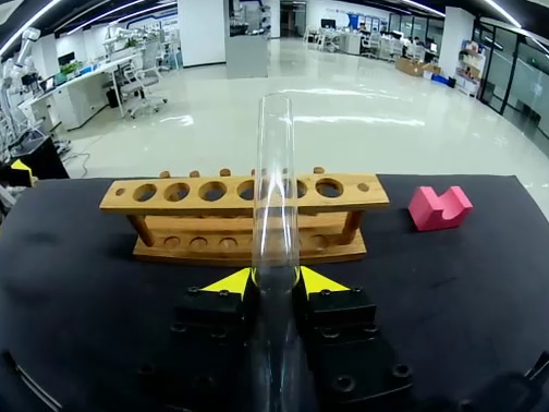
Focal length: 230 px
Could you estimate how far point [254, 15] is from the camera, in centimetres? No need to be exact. Approx. 426 cm
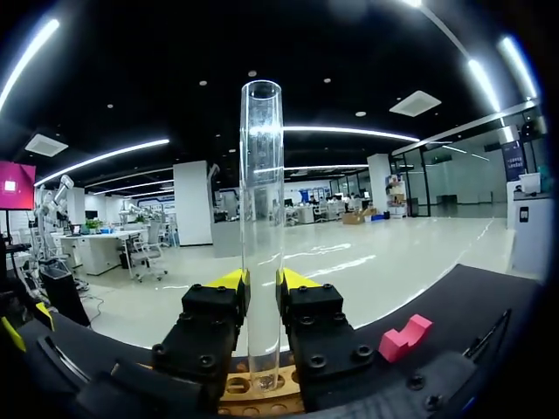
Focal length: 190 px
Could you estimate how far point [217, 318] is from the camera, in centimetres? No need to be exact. Approx. 7 cm
